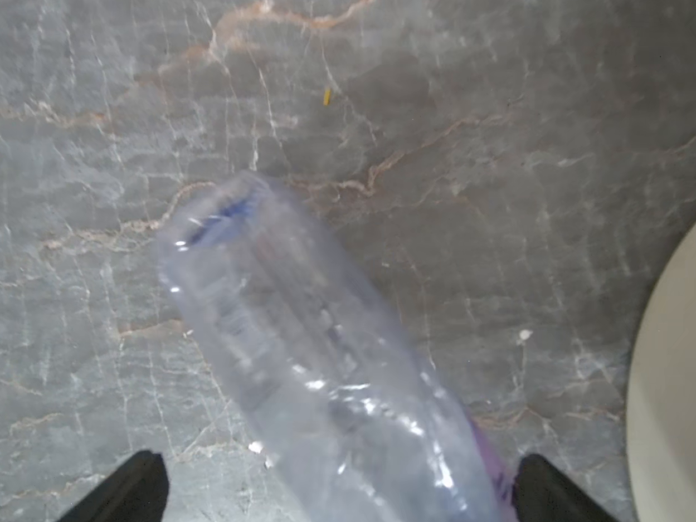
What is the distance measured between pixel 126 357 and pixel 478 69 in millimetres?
178

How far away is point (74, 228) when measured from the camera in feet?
0.496

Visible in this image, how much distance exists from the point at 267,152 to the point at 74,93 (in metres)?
0.085

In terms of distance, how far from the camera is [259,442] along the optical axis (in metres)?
0.146

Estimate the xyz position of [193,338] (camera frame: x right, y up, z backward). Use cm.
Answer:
(-6.2, -2.9, -14.8)

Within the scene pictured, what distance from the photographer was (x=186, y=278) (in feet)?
0.490

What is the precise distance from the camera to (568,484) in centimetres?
8.3

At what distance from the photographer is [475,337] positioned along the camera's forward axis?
14.6 centimetres

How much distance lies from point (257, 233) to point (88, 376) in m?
0.086

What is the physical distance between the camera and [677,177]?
0.147 m

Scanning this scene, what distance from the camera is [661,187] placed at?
0.483ft

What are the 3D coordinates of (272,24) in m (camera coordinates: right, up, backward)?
(-0.032, 0.092, -0.153)

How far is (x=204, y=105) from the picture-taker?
15.2 cm

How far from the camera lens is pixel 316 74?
0.152 metres

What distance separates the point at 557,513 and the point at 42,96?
0.220m

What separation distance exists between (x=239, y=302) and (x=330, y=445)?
0.063 metres

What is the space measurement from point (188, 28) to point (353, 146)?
8.4 centimetres

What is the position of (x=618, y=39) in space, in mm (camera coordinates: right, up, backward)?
(107, 83, -150)
